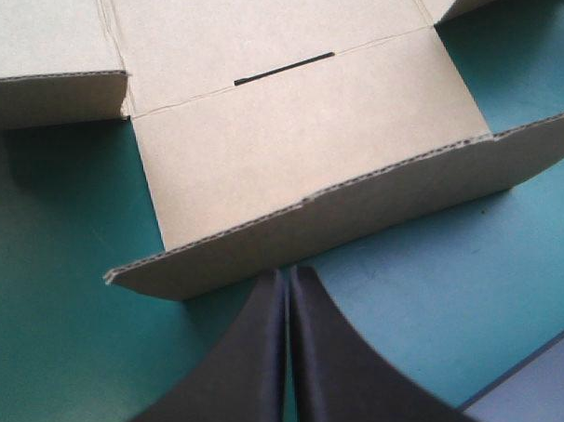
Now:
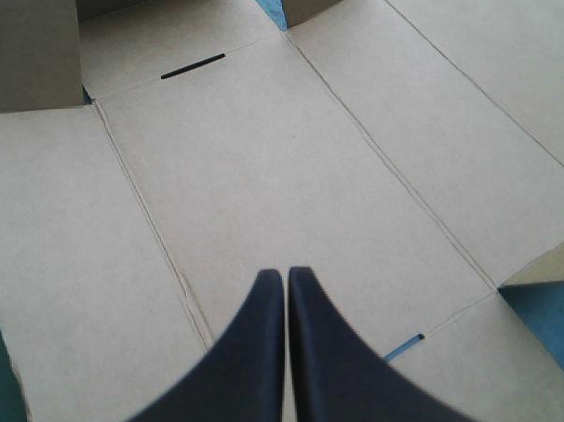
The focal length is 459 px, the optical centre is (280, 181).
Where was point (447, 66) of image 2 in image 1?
out of view
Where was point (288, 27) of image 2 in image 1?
out of view
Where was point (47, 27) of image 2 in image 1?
out of view
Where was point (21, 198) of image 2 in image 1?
out of view
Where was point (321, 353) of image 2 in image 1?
on the gripper
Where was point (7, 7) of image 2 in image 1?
out of view
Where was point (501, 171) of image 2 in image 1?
out of view
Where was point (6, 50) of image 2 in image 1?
out of view
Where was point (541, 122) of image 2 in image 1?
out of view
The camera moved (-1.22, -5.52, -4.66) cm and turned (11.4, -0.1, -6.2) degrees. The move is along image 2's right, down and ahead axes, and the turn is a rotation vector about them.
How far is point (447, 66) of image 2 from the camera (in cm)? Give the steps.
In image 1: out of view, so can't triangulate
Depth by eye ≈ 40.8 cm
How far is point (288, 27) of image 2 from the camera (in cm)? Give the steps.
In image 1: out of view, so can't triangulate
Depth by eye ≈ 42.9 cm
